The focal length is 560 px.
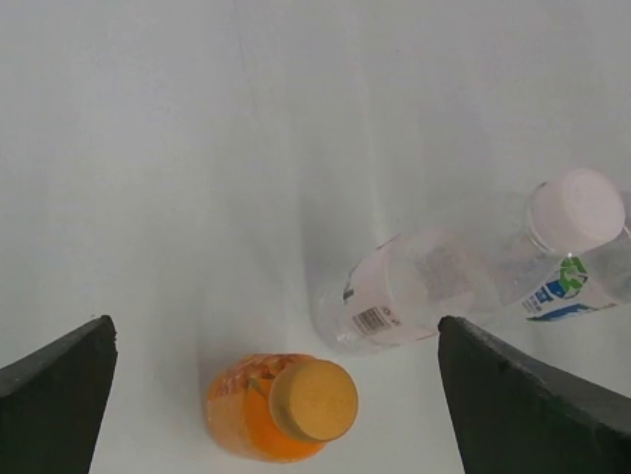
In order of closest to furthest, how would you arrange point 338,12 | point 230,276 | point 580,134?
point 230,276 < point 338,12 < point 580,134

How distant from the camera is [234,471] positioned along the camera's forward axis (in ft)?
1.151

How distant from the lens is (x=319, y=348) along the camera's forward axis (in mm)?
407

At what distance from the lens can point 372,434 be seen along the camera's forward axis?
0.400 m

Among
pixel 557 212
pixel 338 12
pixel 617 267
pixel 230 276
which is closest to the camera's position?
pixel 557 212

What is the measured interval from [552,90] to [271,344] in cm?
43.4

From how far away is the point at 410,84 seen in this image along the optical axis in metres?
0.531

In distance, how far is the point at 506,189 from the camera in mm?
539

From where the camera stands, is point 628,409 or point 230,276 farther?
point 230,276

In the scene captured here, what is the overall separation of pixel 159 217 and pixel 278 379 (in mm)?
167

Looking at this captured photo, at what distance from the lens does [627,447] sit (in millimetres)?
70

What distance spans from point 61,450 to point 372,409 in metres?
0.324

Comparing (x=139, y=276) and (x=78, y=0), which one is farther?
(x=78, y=0)

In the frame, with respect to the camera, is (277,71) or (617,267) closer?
(617,267)

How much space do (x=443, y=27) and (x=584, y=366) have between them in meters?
0.355

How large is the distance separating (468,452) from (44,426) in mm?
91

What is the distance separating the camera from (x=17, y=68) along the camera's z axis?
0.378 m

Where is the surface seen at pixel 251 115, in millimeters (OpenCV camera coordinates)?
(-52, -97, 446)

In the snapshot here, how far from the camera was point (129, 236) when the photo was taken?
0.373 metres

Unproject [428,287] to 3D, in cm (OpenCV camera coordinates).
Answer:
(5.9, 2.7, 29.4)

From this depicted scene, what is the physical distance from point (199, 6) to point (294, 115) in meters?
0.119

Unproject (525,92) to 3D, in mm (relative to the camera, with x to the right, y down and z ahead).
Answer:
(218, -150, 597)

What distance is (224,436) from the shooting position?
328mm
